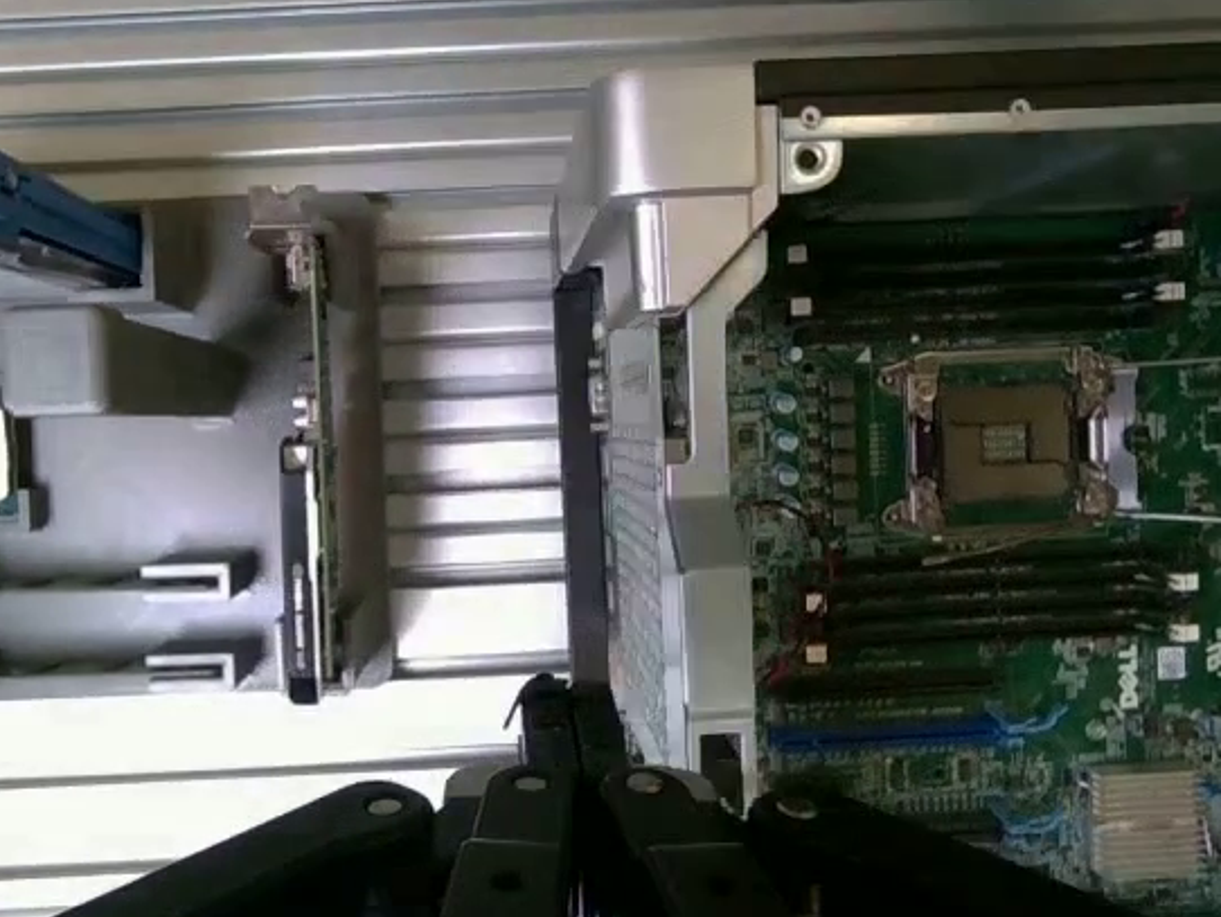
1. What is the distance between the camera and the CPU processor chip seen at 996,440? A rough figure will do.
14 in
